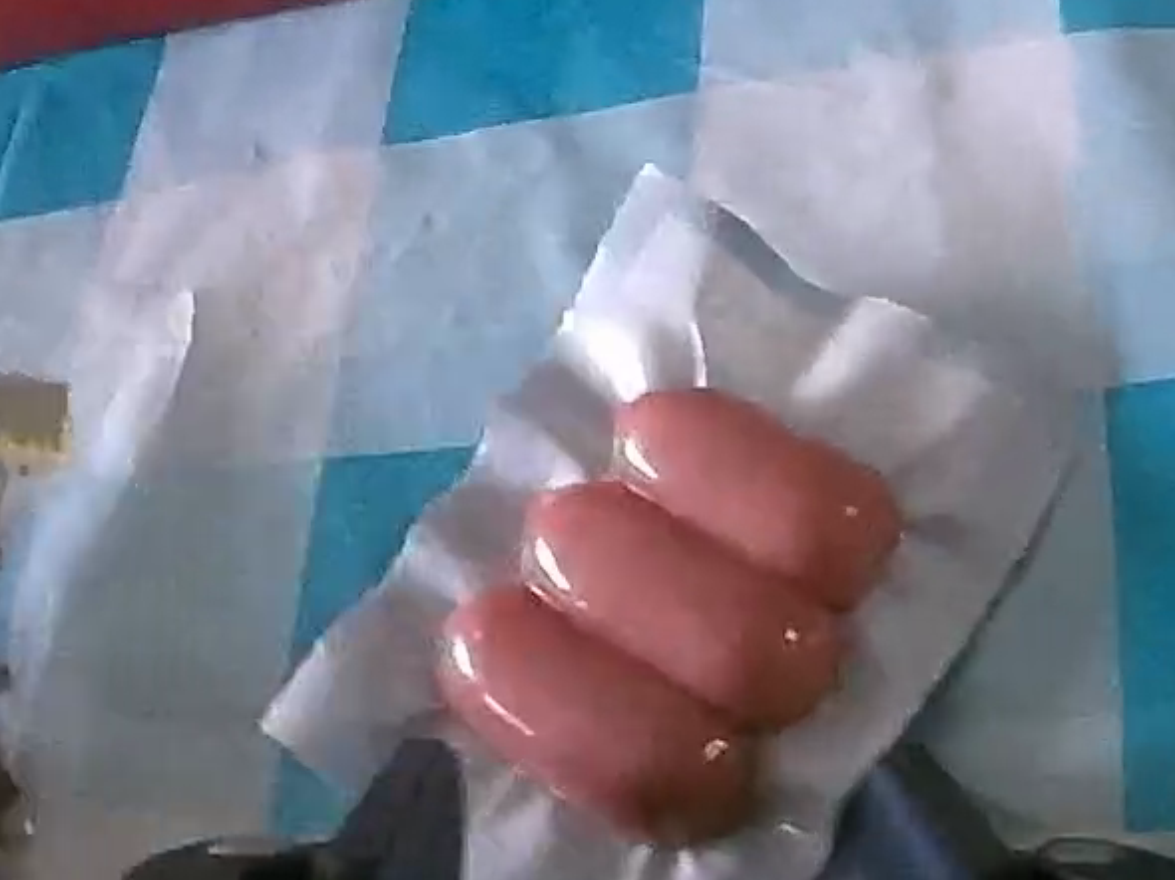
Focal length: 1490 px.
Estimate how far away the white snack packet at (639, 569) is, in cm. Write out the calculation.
True span: about 5.9 cm
Opposite edges: (475, 455), (888, 743)
Span in pixels = sqrt((888 - 475)^2 + (743 - 455)^2) = 504 px
Depth = focal length * true span / span in pixels = 1490 * 5.9 / 504 = 17.4 cm
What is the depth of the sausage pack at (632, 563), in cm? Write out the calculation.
True span: about 6.0 cm
Opposite edges: (475, 454), (891, 744)
Span in pixels = sqrt((891 - 475)^2 + (744 - 454)^2) = 507 px
Depth = focal length * true span / span in pixels = 1490 * 6.0 / 507 = 17.6 cm
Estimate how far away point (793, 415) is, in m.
0.173
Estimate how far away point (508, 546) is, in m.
0.168
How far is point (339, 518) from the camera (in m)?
0.205
